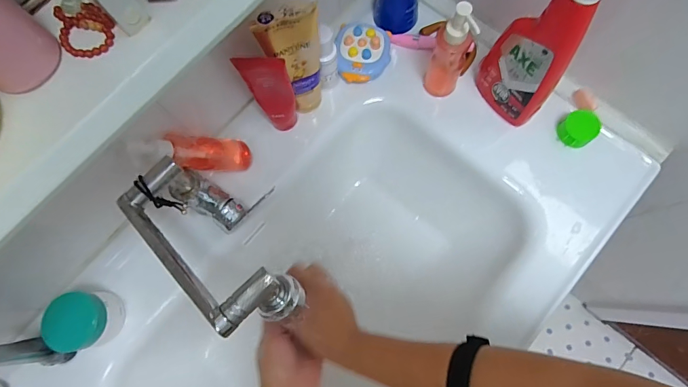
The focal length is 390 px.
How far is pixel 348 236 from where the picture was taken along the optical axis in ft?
2.12

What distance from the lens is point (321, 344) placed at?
413 millimetres

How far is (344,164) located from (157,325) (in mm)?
365

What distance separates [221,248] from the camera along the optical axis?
1.817ft

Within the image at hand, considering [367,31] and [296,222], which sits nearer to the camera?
[367,31]

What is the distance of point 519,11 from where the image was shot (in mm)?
541

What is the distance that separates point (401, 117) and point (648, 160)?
341 millimetres

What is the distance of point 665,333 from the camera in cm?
108.8

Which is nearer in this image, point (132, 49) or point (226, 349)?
point (132, 49)

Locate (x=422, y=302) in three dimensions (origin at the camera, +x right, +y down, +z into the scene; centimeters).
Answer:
(12.5, 17.4, 61.7)

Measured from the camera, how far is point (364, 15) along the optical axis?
605mm

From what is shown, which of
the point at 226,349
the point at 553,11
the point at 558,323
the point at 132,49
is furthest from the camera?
the point at 558,323

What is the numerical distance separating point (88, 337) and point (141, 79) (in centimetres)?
36.5

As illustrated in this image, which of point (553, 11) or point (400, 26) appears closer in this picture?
point (553, 11)

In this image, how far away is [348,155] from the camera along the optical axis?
0.64 m

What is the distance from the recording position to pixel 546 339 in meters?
1.20

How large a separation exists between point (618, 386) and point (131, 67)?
39.2 centimetres

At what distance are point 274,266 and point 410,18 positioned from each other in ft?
1.42

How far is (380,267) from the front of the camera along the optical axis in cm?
64.0

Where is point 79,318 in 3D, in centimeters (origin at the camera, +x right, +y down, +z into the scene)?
(-31.3, 14.8, 45.9)

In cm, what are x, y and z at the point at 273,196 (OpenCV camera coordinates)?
(-11.1, 0.5, 61.0)

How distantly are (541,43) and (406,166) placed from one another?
0.26 meters

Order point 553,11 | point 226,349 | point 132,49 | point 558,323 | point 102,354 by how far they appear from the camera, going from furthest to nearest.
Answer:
1. point 558,323
2. point 226,349
3. point 102,354
4. point 553,11
5. point 132,49
